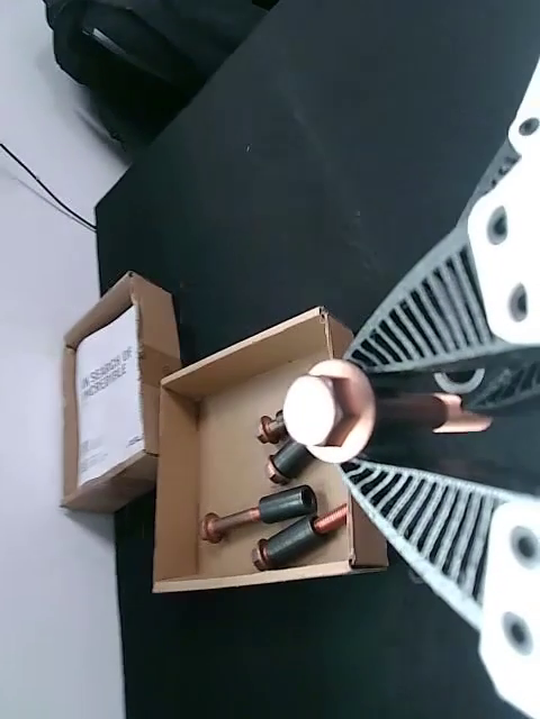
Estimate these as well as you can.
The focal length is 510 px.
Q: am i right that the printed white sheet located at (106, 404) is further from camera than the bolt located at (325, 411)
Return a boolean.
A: True
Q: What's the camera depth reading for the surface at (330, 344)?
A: It's about 31.6 cm away.
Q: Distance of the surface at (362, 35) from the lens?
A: The camera is 45.0 cm from the surface at (362, 35).
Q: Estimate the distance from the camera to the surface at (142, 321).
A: I'd say 45.7 cm.
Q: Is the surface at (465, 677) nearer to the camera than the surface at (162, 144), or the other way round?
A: The surface at (465, 677) sits closer.
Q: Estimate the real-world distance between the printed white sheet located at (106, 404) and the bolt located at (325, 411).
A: Around 36.9 cm.
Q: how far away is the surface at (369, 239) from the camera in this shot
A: I'd estimate 36.8 cm.
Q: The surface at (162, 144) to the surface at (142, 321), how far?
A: About 30.0 cm apart.
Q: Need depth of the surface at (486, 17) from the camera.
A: Around 36.5 cm.
